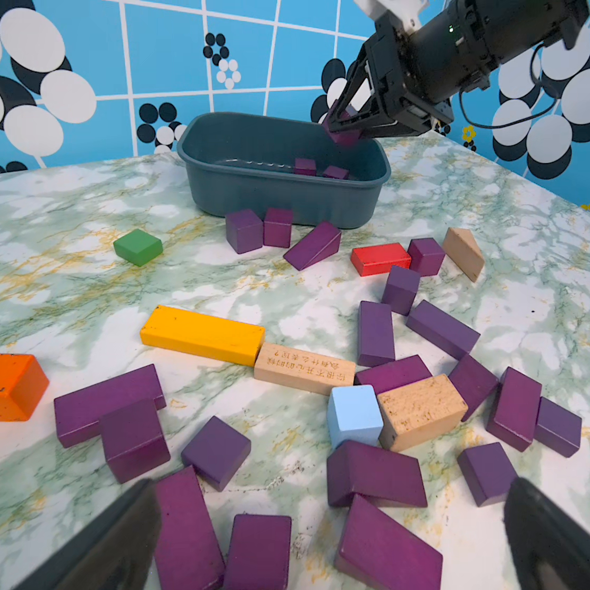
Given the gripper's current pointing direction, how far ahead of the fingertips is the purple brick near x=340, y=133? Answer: 32.7 cm
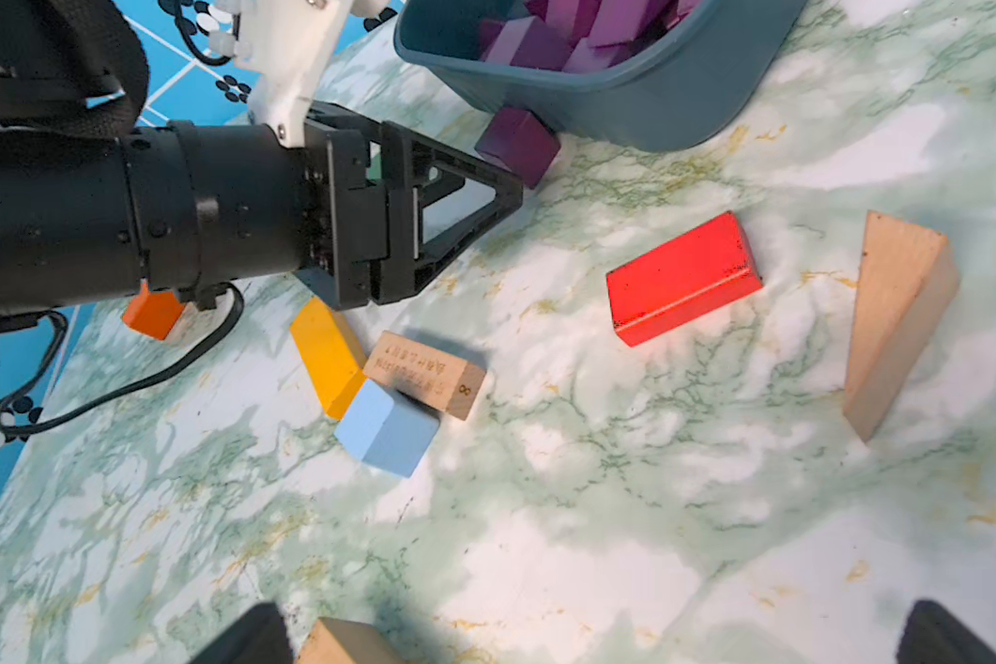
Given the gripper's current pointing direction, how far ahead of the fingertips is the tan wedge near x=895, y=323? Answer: 9.6 cm
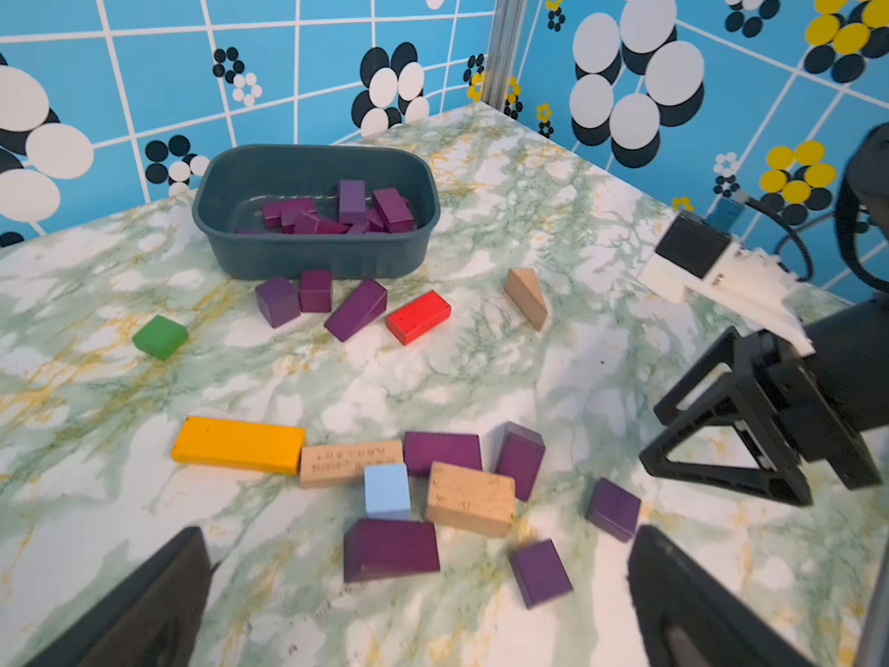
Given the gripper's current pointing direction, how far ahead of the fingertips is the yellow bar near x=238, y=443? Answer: 17.9 cm
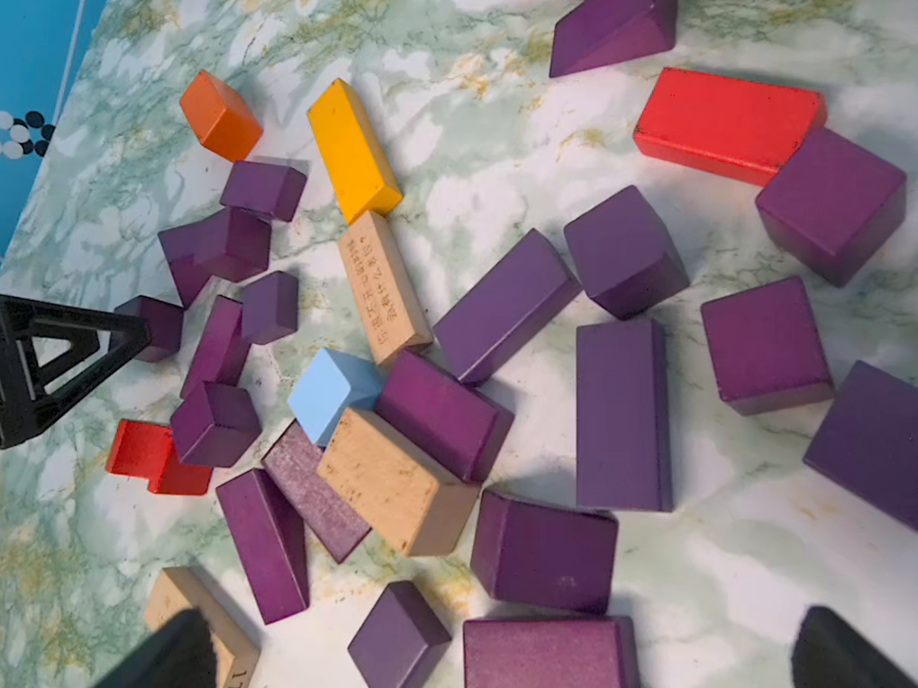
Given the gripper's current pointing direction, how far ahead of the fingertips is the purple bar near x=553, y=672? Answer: 5.9 cm
